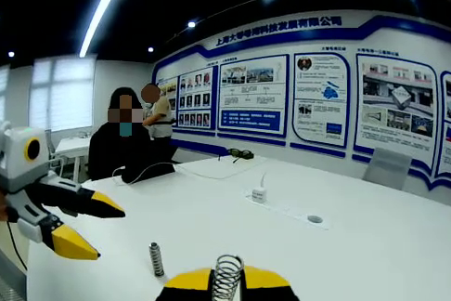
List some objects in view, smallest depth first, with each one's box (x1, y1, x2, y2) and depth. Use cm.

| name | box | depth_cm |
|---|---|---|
| black laptop | [121, 142, 176, 184] | 73.5 |
| black sunglasses | [227, 149, 254, 163] | 111.4 |
| gray chair | [363, 148, 412, 190] | 123.5 |
| blue white wall poster | [292, 53, 349, 147] | 189.2 |
| blue white wall poster | [218, 55, 288, 136] | 246.9 |
| blue white wall poster | [177, 68, 213, 129] | 334.1 |

